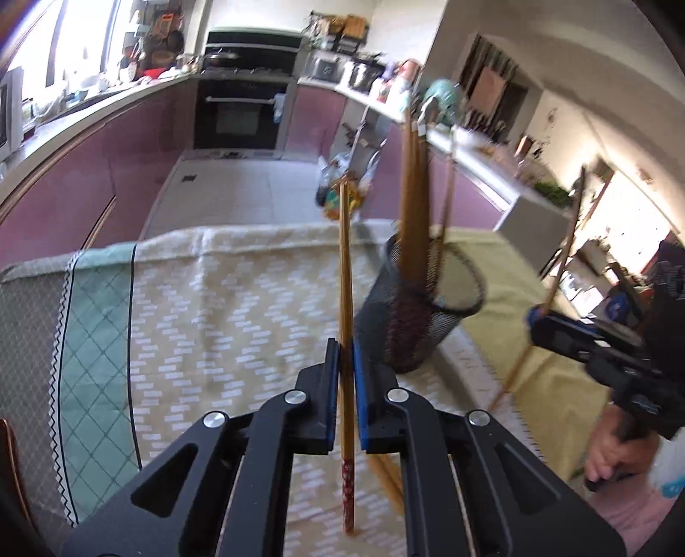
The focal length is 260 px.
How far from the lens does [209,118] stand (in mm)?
1639

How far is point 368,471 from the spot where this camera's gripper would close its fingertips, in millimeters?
112

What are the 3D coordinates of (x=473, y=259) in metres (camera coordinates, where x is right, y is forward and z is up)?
(0.214, 0.399, 0.029)

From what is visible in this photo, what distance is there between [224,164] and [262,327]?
214.4 centimetres

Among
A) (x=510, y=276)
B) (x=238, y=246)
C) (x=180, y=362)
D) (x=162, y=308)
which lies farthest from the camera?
(x=510, y=276)

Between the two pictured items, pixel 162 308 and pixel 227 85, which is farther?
pixel 227 85

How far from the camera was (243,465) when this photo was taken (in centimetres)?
4.9

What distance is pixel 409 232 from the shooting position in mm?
198

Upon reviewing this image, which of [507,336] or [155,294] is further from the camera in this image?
[507,336]

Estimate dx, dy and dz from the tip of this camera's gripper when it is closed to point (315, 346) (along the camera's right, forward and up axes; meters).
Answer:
(-0.024, 0.092, -0.025)

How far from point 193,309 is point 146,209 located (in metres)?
1.37

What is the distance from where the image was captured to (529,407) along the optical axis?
0.22 m

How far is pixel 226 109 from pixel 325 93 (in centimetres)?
81.9

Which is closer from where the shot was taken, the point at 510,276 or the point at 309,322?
the point at 309,322

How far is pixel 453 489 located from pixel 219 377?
0.18 m

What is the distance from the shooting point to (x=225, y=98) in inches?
61.42

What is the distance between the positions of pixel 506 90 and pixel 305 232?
4.29 metres

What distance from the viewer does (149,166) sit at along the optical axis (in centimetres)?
105.5

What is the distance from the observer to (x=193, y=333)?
0.19m

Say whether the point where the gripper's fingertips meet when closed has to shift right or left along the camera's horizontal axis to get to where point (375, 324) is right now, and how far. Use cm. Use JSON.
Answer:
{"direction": "right", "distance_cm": 2.5}

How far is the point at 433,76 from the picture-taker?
1293mm

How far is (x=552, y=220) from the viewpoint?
720 millimetres

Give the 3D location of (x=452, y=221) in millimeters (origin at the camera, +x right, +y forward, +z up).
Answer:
(383, 862, 196)

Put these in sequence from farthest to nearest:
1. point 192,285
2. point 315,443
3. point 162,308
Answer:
point 192,285
point 162,308
point 315,443

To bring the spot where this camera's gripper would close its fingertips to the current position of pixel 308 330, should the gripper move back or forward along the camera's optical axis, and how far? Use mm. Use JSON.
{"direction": "forward", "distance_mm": 101}

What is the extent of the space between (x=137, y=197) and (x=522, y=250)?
5.514 ft

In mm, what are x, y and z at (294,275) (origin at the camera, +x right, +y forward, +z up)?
(-51, 270, 2)
